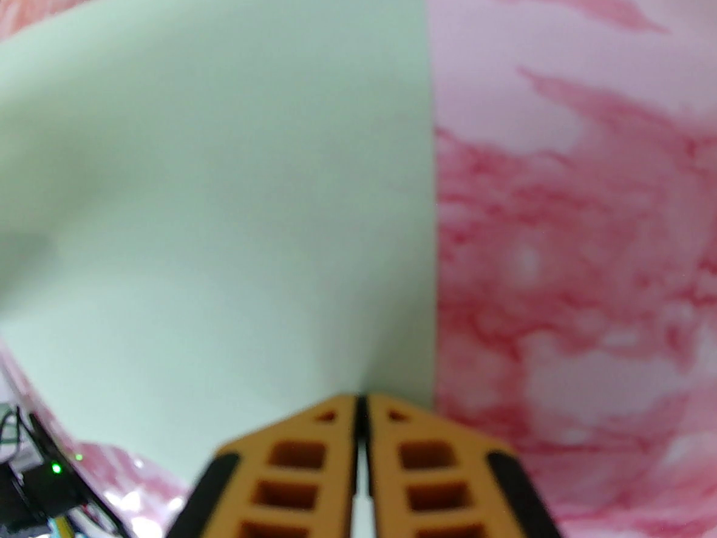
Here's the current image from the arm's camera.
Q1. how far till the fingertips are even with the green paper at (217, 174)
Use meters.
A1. About 0.037 m.

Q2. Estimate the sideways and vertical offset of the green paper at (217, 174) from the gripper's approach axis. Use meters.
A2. Left 0.041 m and up 0.049 m.

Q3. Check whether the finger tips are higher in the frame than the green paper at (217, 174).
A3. No.

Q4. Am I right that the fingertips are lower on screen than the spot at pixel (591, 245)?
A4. Yes.

